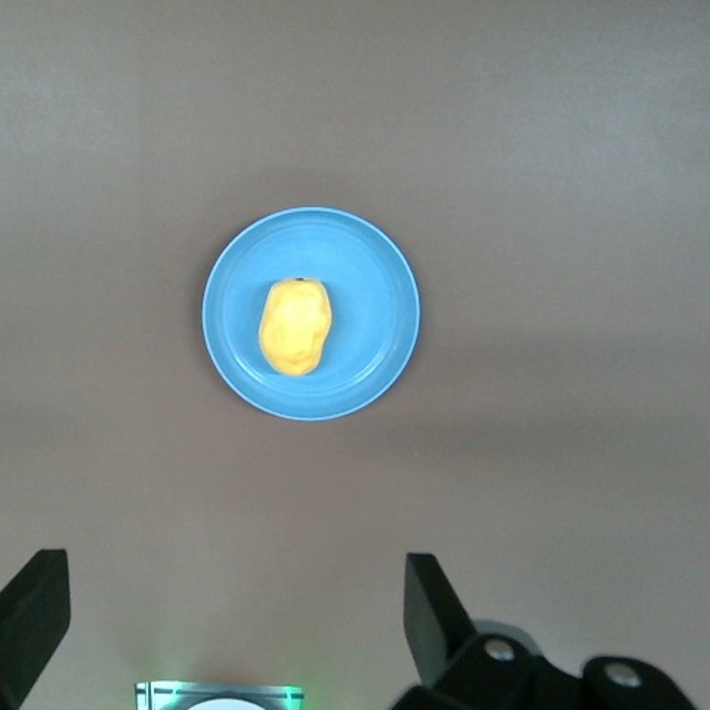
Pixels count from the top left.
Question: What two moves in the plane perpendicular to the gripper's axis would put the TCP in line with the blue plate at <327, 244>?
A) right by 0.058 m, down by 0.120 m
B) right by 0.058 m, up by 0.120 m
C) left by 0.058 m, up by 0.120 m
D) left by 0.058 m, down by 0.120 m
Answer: B

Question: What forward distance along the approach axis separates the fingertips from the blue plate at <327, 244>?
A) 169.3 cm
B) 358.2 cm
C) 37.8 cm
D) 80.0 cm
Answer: C

